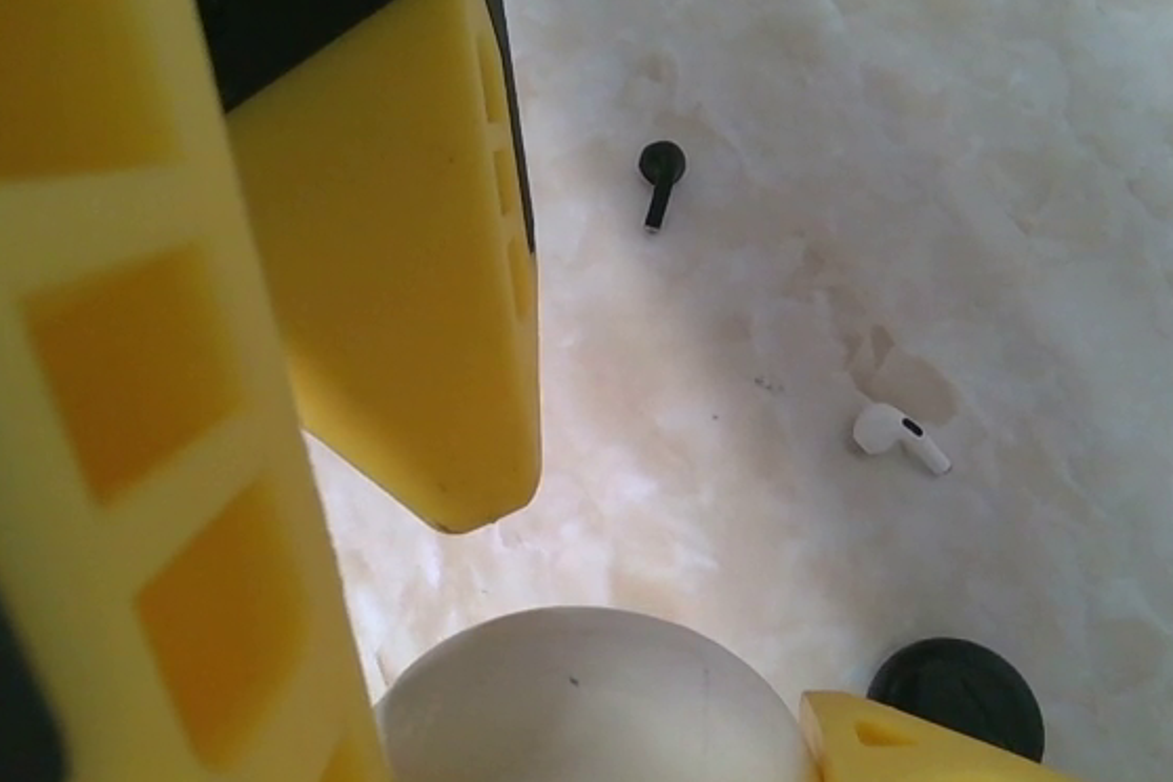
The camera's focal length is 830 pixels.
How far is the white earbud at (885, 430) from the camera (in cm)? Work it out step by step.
True size ≈ 2.7 cm
Edges: (855, 421), (935, 447)
Apparent size = √((935 − 855)² + (447 − 421)²) = 84 px
Distance = focal length × true size ÷ apparent size = 830 × 2.7 ÷ 84 = 26.7 cm
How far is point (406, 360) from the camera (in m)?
0.098
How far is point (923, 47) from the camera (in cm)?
31.2
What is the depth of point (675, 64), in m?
0.312
